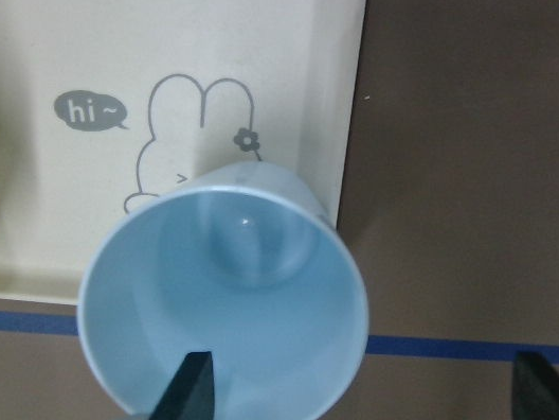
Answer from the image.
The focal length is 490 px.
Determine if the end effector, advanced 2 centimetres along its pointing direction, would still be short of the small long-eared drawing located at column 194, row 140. Yes
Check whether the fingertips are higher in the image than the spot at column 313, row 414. Yes.
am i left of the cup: No
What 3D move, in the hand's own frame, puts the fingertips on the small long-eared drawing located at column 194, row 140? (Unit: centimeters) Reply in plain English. In the end effector's own frame, reaching the small long-eared drawing located at column 194, row 140 takes a move of 6.8 centimetres to the left, 7.0 centimetres up and 4.9 centimetres forward.
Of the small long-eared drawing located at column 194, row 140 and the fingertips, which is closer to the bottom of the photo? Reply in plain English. The fingertips are closer to the bottom edge than the small long-eared drawing located at column 194, row 140.
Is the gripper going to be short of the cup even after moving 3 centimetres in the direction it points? Yes
